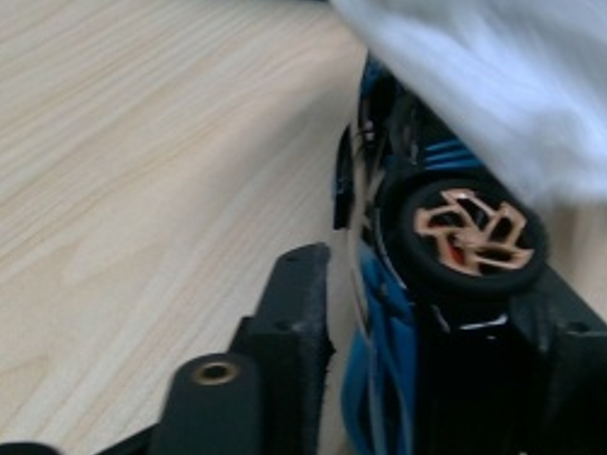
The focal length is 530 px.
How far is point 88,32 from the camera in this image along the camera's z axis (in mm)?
240

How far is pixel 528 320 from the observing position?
0.07 metres

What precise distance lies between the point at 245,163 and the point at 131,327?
0.07 metres

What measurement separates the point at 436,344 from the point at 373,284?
0.01 metres

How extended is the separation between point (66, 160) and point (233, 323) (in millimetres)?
88

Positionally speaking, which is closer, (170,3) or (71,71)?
(71,71)

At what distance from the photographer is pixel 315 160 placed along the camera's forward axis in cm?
18.2

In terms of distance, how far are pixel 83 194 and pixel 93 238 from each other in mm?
20

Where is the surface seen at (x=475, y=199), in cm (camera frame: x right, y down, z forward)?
(2.5, -0.4, 7.6)

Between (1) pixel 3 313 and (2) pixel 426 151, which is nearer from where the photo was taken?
(2) pixel 426 151

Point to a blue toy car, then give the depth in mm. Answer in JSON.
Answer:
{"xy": [417, 325], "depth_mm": 72}

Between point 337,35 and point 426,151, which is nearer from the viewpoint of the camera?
point 426,151

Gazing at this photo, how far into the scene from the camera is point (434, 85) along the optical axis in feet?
0.26

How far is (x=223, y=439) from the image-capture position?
0.06 meters

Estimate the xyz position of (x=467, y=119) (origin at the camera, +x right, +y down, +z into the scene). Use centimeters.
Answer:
(2.5, -1.6, 7.8)

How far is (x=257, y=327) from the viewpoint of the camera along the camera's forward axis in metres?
0.07

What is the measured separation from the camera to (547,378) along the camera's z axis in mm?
67

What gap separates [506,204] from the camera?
0.07 meters
